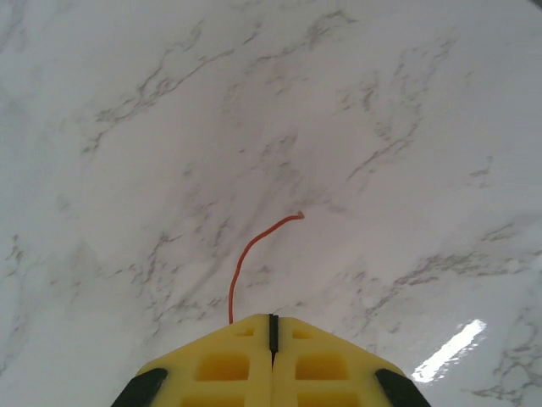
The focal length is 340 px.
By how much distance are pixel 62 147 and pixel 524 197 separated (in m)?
0.24

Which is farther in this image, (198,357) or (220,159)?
(220,159)

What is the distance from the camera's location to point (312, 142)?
16.4 centimetres

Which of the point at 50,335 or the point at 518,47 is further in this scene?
the point at 50,335

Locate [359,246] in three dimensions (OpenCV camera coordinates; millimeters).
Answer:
(41, 19, 157)

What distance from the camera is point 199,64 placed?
0.580 ft

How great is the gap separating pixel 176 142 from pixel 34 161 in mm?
88

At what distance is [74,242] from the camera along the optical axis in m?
0.18

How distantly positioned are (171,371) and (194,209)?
0.12m

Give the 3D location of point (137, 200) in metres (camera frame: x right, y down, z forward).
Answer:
(-0.071, -0.003, 0.178)

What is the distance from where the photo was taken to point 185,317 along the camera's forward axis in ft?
0.56

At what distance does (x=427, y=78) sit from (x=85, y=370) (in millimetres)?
229

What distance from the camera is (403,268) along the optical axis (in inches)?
6.01

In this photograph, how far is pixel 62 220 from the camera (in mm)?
186

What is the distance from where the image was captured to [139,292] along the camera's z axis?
175mm

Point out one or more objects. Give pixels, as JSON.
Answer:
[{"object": "red-orange cable", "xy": [243, 256]}]

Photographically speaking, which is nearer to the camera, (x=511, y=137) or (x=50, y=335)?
(x=511, y=137)

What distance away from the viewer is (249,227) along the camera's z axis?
167mm
